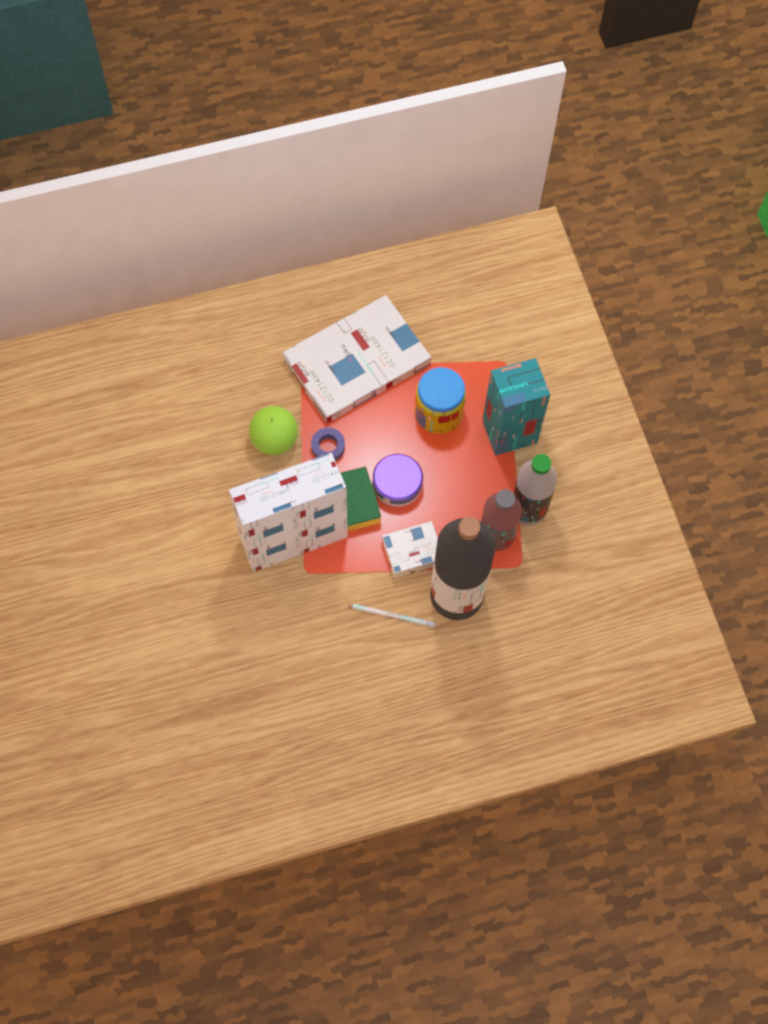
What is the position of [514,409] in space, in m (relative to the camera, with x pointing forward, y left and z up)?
(2.344, -0.207, 0.163)

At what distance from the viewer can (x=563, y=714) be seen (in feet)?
7.683

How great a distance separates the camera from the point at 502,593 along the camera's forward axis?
7.923 ft

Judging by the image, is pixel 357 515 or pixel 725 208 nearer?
pixel 357 515

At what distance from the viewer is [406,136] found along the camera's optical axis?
8.206ft

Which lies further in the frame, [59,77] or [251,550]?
[59,77]

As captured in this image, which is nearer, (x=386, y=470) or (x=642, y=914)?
(x=386, y=470)

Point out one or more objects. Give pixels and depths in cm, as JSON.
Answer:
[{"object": "bottle", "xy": [502, 517], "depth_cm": 232.4}, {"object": "jar", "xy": [440, 400], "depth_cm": 243.2}]

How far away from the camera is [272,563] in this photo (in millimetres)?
2417

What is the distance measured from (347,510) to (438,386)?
25.4 centimetres

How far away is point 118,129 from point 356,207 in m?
1.230

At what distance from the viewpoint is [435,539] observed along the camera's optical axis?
241.6cm

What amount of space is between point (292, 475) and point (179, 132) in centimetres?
169.5

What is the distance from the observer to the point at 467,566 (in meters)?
2.169

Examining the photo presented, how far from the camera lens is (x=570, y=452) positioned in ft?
8.232

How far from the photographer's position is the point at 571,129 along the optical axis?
366.8cm

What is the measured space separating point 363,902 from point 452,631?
84.7 cm

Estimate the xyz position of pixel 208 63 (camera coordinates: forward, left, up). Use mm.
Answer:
(3727, 443, 1132)
